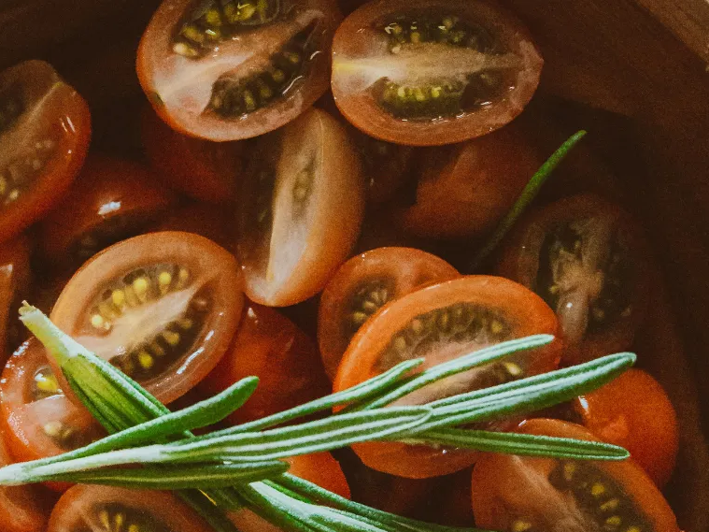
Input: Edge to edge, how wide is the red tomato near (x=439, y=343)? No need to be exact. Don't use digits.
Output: One inch.
